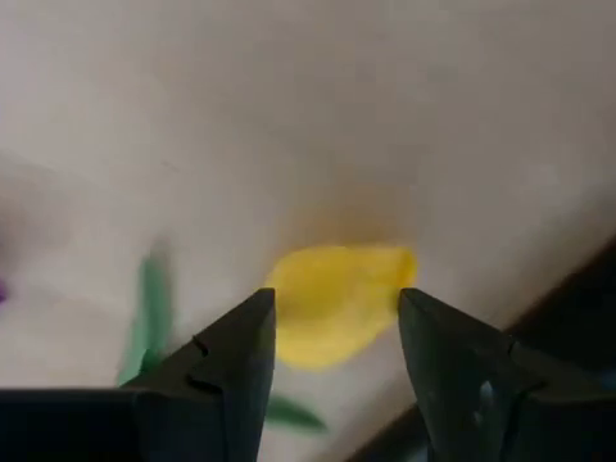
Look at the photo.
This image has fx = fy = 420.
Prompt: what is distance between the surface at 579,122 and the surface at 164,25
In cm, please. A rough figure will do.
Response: 12 cm.

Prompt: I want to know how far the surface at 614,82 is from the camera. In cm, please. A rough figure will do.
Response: 11 cm.

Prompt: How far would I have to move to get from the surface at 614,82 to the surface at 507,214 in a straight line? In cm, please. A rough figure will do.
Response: 5 cm.

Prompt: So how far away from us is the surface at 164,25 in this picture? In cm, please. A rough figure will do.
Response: 11 cm.

